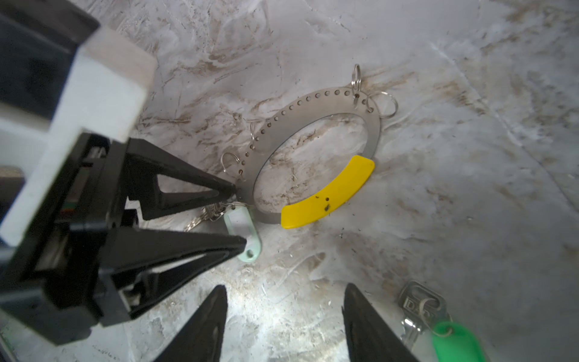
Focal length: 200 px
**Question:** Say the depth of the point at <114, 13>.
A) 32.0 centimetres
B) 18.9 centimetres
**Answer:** A

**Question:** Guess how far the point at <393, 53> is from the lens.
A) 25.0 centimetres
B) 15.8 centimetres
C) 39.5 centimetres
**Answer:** B

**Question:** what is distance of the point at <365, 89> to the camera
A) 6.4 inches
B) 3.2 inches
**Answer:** A

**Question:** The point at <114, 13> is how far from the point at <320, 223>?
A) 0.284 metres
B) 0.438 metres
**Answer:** B

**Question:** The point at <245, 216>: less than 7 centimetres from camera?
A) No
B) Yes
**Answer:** A

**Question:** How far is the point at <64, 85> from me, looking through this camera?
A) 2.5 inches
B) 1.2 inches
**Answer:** A

